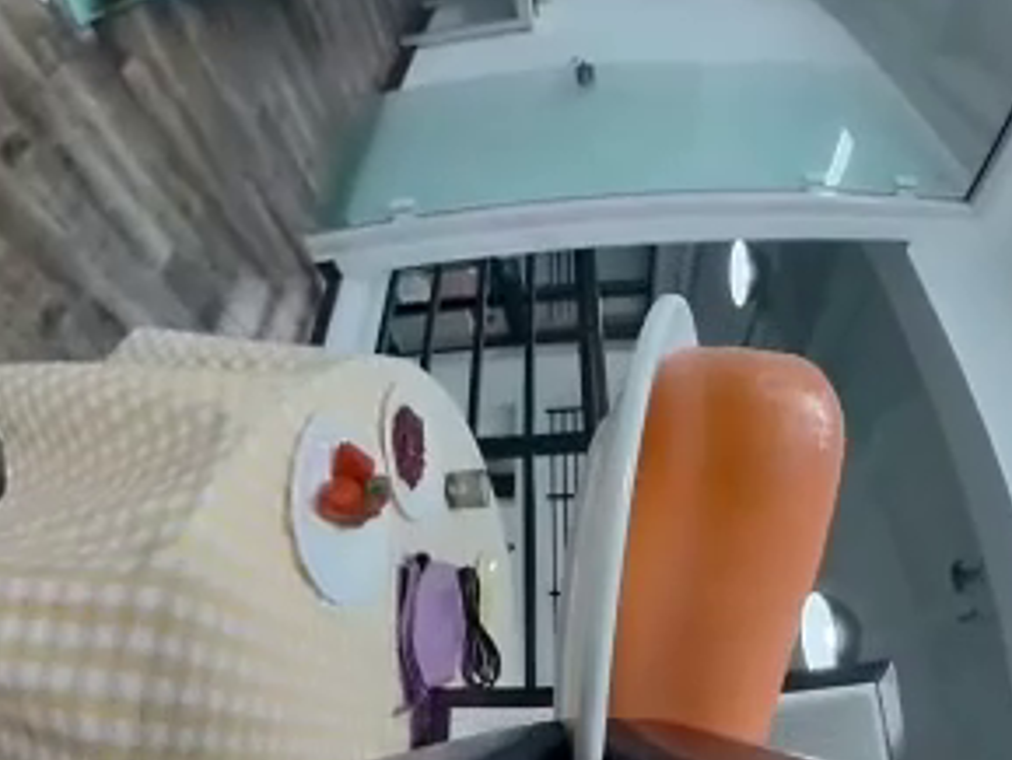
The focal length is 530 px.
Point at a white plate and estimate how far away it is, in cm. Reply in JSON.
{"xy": [428, 499], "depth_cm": 56.8}
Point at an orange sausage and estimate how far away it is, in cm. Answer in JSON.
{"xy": [740, 464], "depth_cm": 10.4}
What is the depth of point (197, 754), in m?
0.205
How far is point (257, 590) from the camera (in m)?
0.274
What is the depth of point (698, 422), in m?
0.104
